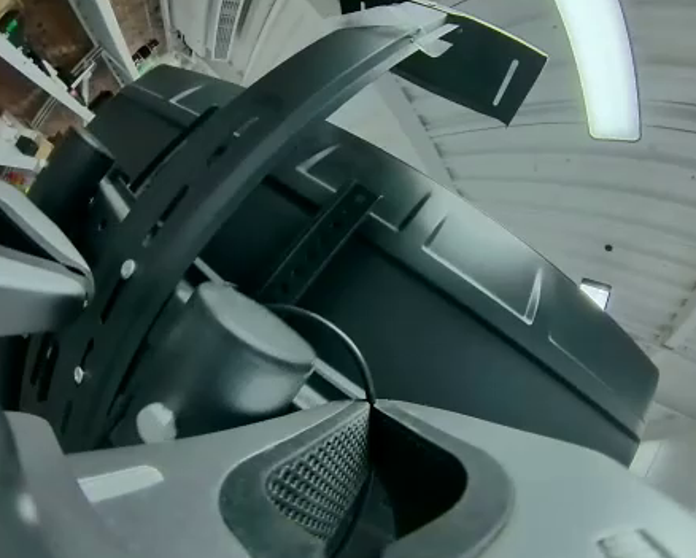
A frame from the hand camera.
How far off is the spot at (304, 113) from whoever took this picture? 12.7 cm
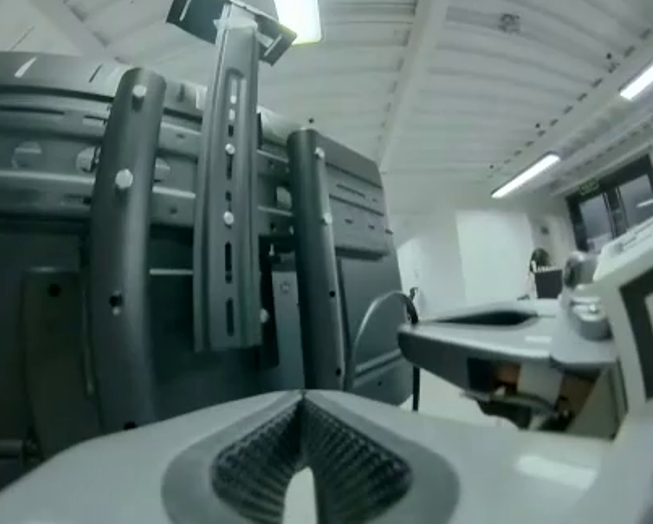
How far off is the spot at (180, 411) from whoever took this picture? 21.4 cm
